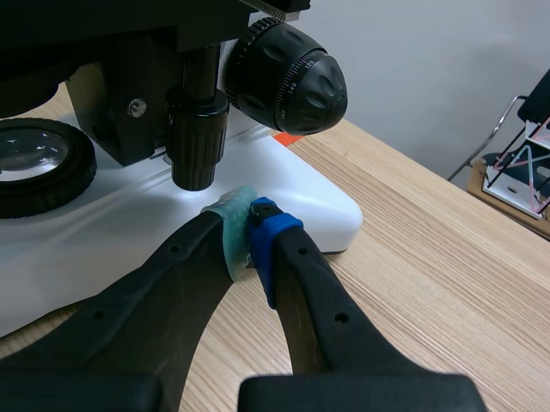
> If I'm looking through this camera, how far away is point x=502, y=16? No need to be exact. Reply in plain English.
Looks like 956 mm.
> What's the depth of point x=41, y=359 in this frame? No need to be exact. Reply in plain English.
It's roughly 56 mm from the lens.
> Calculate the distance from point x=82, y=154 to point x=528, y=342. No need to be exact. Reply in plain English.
Just about 331 mm.
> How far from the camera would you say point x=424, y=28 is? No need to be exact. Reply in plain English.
1052 mm, roughly.
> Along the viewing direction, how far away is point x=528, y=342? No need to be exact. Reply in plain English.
I'd say 254 mm.
